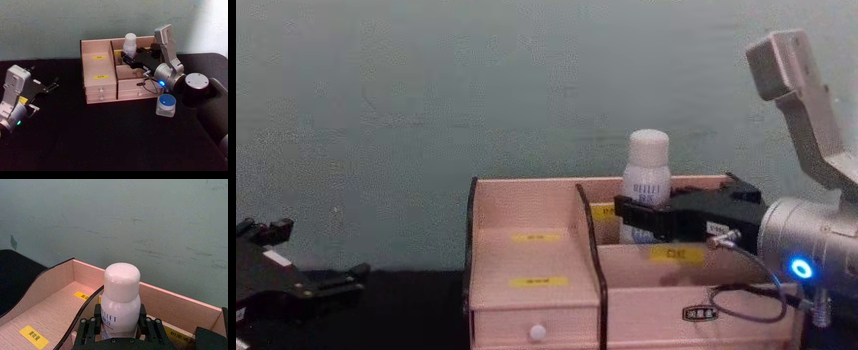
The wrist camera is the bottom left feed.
Question: Where along the depth axis is the spot at (193, 247), counting from the camera?
Answer: 9.4 inches

Question: Who is nearer to the camera, the facial cleanser at (121, 296) or the spot at (191, 254)?
Answer: The facial cleanser at (121, 296)

Question: At what distance from the camera does the spot at (100, 319) appear?
Answer: 5.6 inches

Question: What's the camera's distance to the spot at (100, 216)?
Answer: 12.7 inches

Question: Find the real distance, not the image one, between the facial cleanser at (121, 296) and the spot at (191, 254).
Answer: 7.3 inches

Question: Is it more than 17 inches from the camera to the spot at (194, 304)?
Answer: No

Question: State how much farther from the camera the spot at (48, 243) is than the spot at (113, 267).
Answer: 14.1 inches

